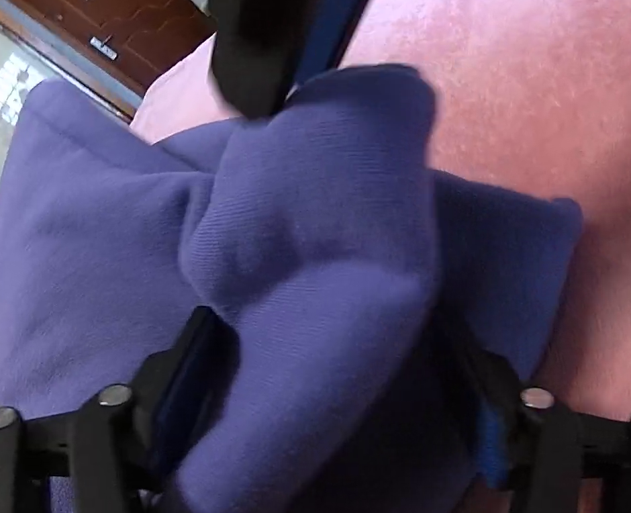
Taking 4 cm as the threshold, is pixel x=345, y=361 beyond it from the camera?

Yes.

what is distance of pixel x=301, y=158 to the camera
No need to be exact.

9 cm.

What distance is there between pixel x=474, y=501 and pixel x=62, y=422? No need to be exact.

11 cm.

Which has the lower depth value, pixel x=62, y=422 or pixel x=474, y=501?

Pixel x=62, y=422.

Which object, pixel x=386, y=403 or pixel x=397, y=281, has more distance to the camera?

Pixel x=386, y=403.

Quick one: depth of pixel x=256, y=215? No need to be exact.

9 cm.

